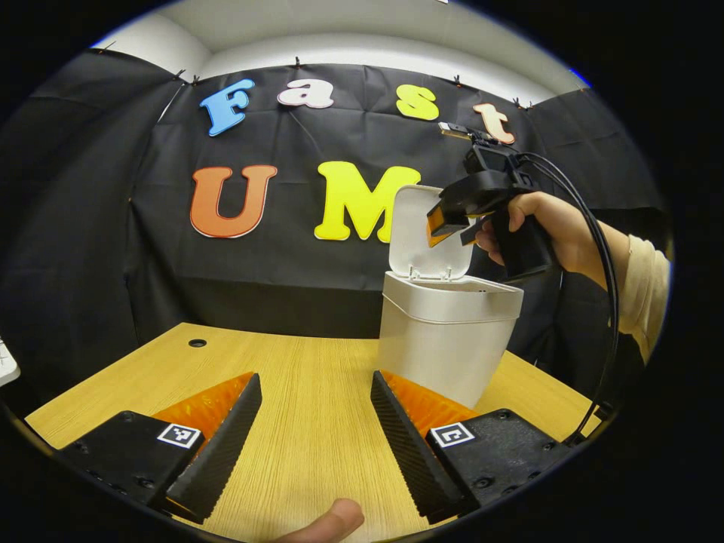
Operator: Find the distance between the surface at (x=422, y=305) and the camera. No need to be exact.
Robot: 28 centimetres.
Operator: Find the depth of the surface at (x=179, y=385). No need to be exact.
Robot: 32 centimetres.
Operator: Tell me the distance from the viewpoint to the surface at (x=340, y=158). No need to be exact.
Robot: 74 centimetres.
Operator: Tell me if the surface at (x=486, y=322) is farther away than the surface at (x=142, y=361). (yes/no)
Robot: No.
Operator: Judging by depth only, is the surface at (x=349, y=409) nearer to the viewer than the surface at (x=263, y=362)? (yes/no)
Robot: Yes.
